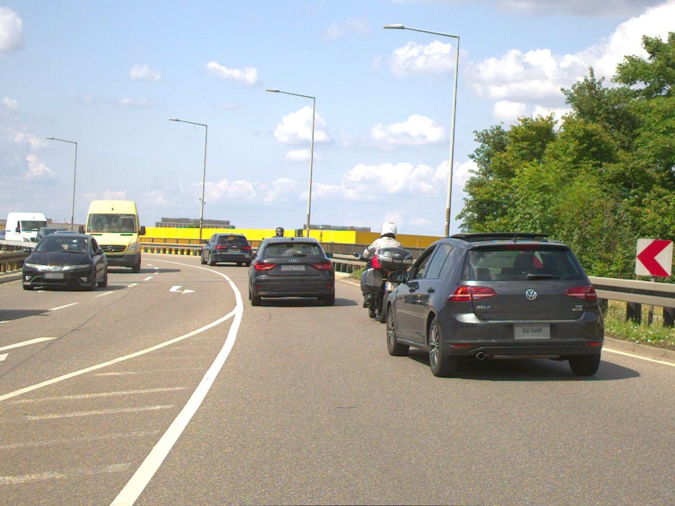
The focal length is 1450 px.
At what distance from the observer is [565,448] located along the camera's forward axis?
10.1m

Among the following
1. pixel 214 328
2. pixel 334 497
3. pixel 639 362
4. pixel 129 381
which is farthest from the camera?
pixel 214 328

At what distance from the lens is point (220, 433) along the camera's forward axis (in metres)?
11.0

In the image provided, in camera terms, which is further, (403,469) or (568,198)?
(568,198)

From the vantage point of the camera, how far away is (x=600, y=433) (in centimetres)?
1106

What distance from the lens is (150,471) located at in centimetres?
910

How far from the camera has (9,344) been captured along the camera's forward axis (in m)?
19.2

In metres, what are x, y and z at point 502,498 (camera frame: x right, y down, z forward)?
(0.94, 1.39, 8.24)

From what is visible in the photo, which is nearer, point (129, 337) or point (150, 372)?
point (150, 372)

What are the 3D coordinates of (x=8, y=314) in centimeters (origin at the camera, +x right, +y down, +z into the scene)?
(-589, 109, 2594)

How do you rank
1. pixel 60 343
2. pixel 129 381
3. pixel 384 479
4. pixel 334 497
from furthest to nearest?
pixel 60 343
pixel 129 381
pixel 384 479
pixel 334 497

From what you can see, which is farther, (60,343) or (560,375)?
(60,343)

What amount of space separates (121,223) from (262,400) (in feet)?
134

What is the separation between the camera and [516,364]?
46.4 ft

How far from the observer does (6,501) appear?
811 cm

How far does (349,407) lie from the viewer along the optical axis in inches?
490

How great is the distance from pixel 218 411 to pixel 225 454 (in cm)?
230

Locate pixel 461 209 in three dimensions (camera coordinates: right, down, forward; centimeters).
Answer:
(432, -149, 5036)

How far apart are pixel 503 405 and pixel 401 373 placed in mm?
2857

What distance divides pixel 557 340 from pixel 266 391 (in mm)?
2844

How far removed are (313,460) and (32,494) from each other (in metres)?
2.01

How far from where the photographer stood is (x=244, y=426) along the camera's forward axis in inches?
437

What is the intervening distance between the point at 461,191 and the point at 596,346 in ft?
120
